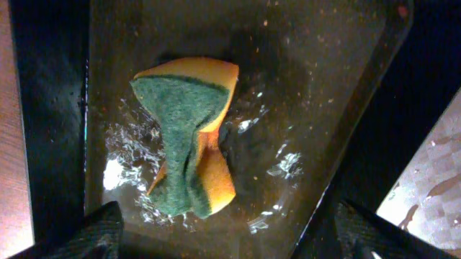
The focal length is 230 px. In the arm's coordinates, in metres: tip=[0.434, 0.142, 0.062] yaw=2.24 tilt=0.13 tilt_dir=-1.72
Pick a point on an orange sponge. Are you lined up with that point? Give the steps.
Orange sponge: pixel (191, 137)
Going straight down, the gripper lands at: (238, 146)
Error right in the image ≈ -0.023 m
Error up in the image ≈ 0.017 m
Image right, in the arm's axes = (cos(yaw), sin(yaw)) = (cos(2.24), sin(2.24)) = (-0.620, 0.784)
Image up, in the arm's axes = (-sin(yaw), cos(yaw)) = (-0.784, -0.620)
Move = error right · image right + error up · image up = -0.023 · (-0.620, 0.784) + 0.017 · (-0.784, -0.620) = (0.001, -0.029) m
New position = tip + move = (0.434, 0.142) + (0.001, -0.029) = (0.435, 0.113) m
Distance to move = √(0.001² + (-0.029)²) = 0.029 m
Lined up (within 0.02 m)? 0.029 ≥ 0.02, so no
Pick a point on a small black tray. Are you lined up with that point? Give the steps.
Small black tray: pixel (316, 85)
Going straight down, the gripper lands at: (238, 146)
Error right in the image ≈ 0.045 m
Error up in the image ≈ 0.041 m
Image right, in the arm's axes = (cos(yaw), sin(yaw)) = (cos(2.24), sin(2.24)) = (-0.620, 0.784)
Image up, in the arm's axes = (-sin(yaw), cos(yaw)) = (-0.784, -0.620)
Move = error right · image right + error up · image up = 0.045 · (-0.620, 0.784) + 0.041 · (-0.784, -0.620) = (-0.060, 0.010) m
New position = tip + move = (0.434, 0.142) + (-0.060, 0.010) = (0.374, 0.152) m
Distance to move = √((-0.060)² + 0.010²) = 0.061 m
Lined up (within 0.02 m)? 0.061 ≥ 0.02, so no
